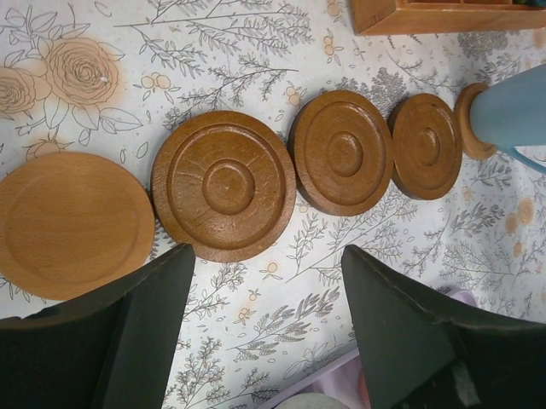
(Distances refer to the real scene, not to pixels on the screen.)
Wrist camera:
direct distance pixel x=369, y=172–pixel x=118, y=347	26 centimeters
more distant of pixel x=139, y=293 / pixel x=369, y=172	pixel x=369, y=172
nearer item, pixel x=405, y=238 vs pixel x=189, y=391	pixel x=189, y=391
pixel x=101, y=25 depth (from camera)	21 centimeters
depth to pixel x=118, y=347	8 centimeters
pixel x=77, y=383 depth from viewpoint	6 centimeters
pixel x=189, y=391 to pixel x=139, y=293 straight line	19 centimeters
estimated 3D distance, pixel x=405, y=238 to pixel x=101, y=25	31 centimeters
